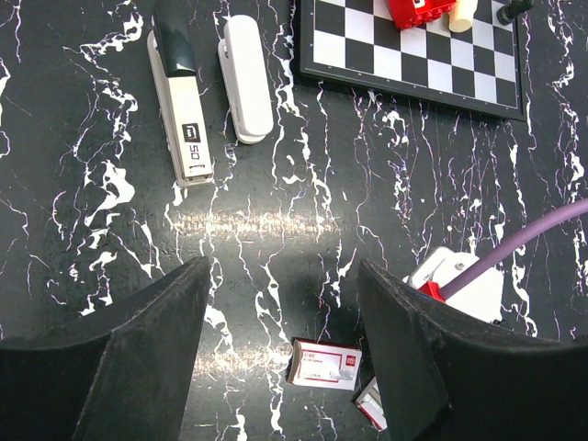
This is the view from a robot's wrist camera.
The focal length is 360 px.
What depth does the camera see the surface at (85, 259) at? Use cm. Roughly is fine. Use a full sentence. Answer: The image puts the surface at (85, 259) at a depth of 30 centimetres.
What depth does the camera see the surface at (531, 91) at? Use cm. Roughly is fine. Use a full sentence. Answer: The image puts the surface at (531, 91) at a depth of 50 centimetres.
What depth does the camera see the surface at (387, 74) at? Use cm. Roughly is fine. Use a full sentence. Answer: The image puts the surface at (387, 74) at a depth of 39 centimetres.
What depth does the camera see the surface at (399, 412) at? Use cm. Roughly is fine. Use a full sentence. Answer: The image puts the surface at (399, 412) at a depth of 10 centimetres.
What depth does the camera see the surface at (318, 361) at? Use cm. Roughly is fine. Use a full sentence. Answer: The image puts the surface at (318, 361) at a depth of 34 centimetres.
